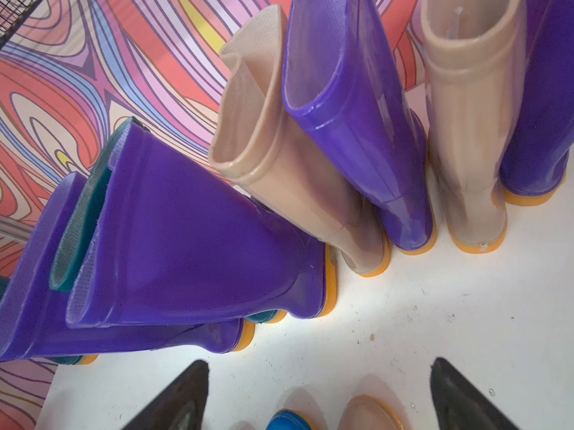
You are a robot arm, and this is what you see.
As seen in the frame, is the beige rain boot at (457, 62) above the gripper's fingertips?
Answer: yes
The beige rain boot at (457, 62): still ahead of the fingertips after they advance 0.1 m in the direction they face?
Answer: no
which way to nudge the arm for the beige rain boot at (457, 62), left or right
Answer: right
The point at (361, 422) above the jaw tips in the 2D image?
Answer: no
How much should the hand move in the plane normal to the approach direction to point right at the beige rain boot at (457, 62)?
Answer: right by 0.056 m, up by 0.097 m
